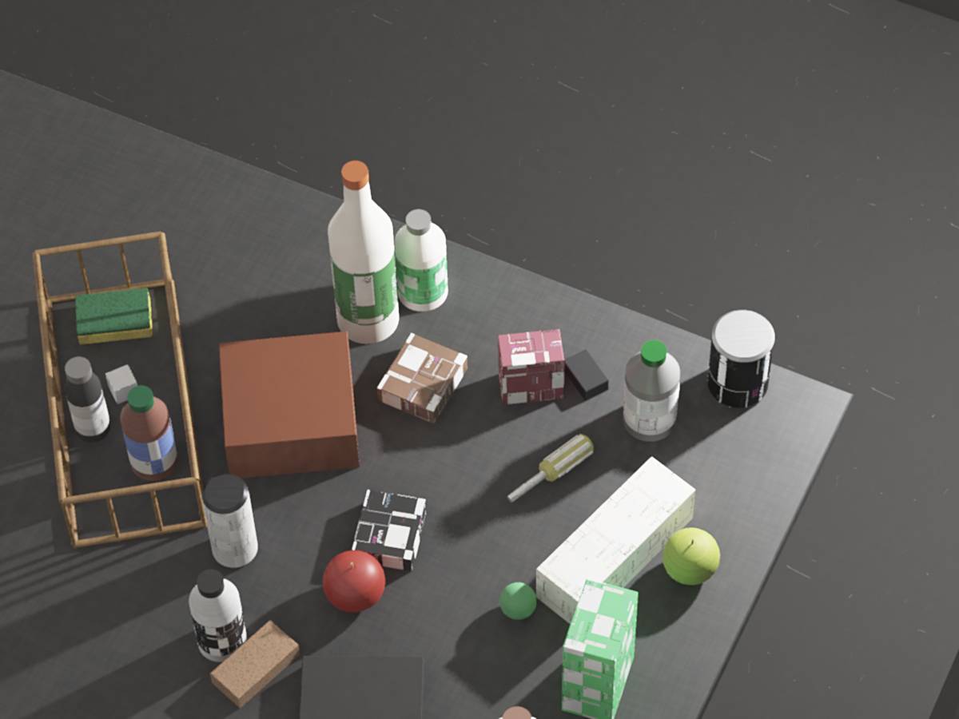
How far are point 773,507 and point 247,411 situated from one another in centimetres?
63.2

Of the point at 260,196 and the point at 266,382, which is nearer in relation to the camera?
the point at 266,382

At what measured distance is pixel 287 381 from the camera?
3311 mm

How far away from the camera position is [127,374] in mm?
3374

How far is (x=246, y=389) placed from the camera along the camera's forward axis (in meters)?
3.31

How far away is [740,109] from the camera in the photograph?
4.51 meters

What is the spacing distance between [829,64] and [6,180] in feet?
5.11

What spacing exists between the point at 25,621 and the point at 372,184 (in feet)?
4.57

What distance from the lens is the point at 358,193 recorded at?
3.21 metres

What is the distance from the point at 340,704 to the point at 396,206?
1.43 m

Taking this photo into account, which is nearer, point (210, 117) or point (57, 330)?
point (57, 330)

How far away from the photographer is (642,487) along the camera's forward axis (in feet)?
10.59

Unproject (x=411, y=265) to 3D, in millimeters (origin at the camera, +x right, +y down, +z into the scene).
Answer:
(-82, -114, 3373)

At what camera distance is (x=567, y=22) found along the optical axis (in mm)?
4615

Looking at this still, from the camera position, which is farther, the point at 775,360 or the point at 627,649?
the point at 775,360

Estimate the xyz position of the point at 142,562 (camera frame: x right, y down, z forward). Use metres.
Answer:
(-0.395, 0.238, 3.264)

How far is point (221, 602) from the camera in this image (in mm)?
3100
